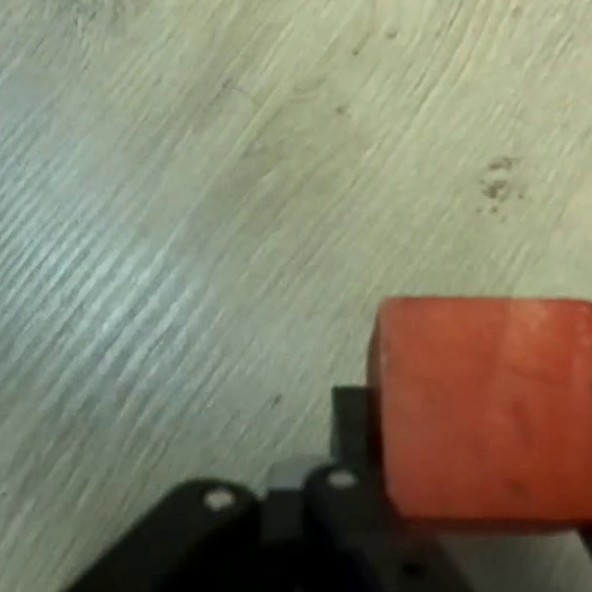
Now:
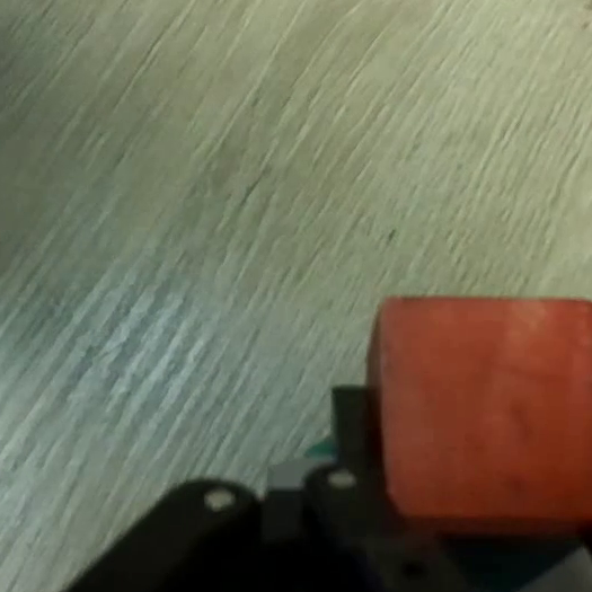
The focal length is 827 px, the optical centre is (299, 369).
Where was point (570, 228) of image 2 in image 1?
hidden
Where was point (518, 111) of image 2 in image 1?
[413, 283]
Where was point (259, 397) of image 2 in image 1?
hidden
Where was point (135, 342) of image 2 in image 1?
[39, 478]
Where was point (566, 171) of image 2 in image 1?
hidden
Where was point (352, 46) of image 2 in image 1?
[268, 206]
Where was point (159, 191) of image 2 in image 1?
[74, 333]
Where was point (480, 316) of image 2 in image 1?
moved
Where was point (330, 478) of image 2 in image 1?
on the gripper
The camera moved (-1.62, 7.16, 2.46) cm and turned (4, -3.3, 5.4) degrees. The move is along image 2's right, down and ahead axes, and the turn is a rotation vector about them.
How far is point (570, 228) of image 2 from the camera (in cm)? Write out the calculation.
In image 1: hidden, so can't triangulate
Estimated depth ≈ 26.7 cm
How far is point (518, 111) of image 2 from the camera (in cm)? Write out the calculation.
In image 1: (413, 283)
Lens distortion: small
Corrected for the turn = (413, 283) rotated by (-4, 3.3, -5.4) degrees = (455, 328)
Shift in y = 328 − 111 = 217 px
Pixels from centre = 328 − 369 = -41 px
Depth = (focal length × move down − pixels from centre × move ahead) ÷ shift = (827 × 7.16 − (-41) × 2.46) ÷ 217 = (5921.32 − (-100.86)) ÷ 217 = 6022.18 ÷ 217 = 27.8 cm
